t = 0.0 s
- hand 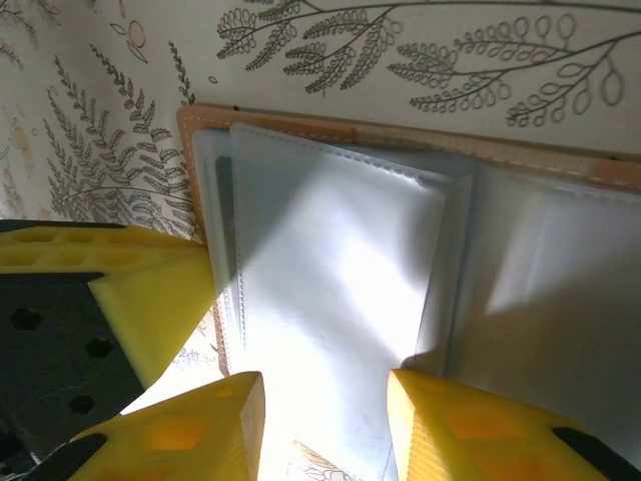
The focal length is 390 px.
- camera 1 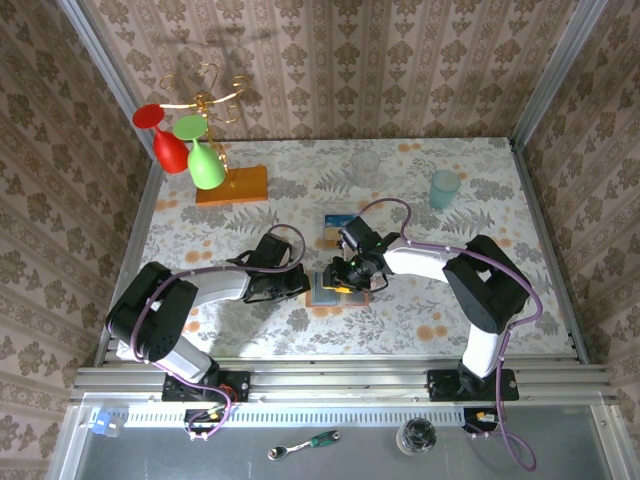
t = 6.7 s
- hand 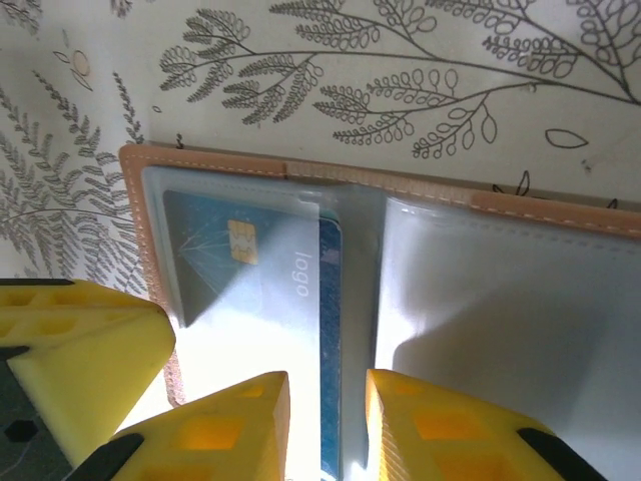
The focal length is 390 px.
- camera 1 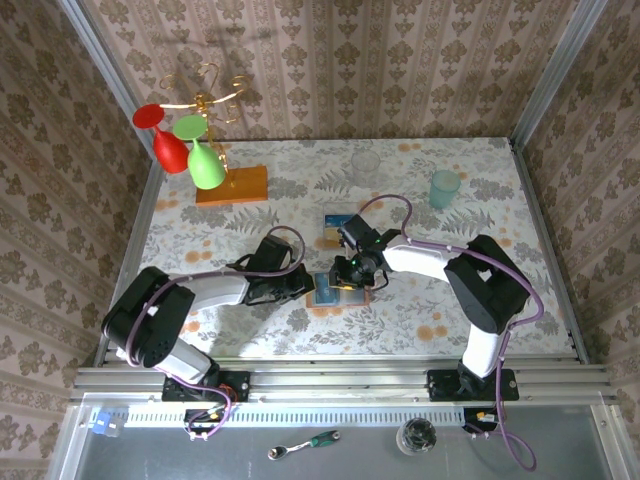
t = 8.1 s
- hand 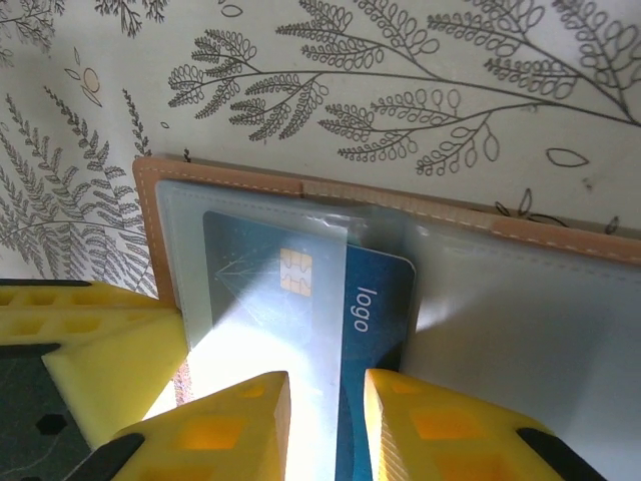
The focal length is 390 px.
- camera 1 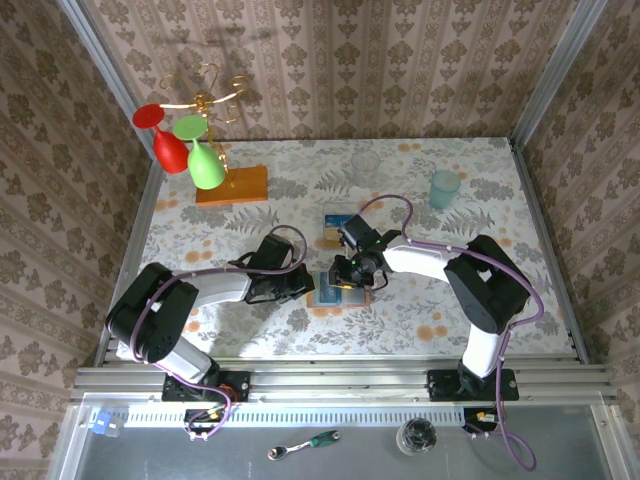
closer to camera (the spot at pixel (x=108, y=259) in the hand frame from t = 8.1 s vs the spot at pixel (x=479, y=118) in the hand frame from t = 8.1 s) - the spot at pixel (x=479, y=118) in the hand frame from t = 8.1 s
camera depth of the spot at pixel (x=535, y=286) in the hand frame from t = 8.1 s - 7.2 cm
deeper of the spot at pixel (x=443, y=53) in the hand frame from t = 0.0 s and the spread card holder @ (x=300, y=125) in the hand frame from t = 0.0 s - the spread card holder @ (x=300, y=125) in the hand frame from t = 0.0 s
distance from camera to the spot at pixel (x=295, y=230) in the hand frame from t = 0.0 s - 9.2 cm
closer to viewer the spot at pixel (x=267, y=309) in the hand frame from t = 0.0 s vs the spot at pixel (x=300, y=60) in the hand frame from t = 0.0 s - the spot at pixel (x=300, y=60) in the hand frame from t = 0.0 s
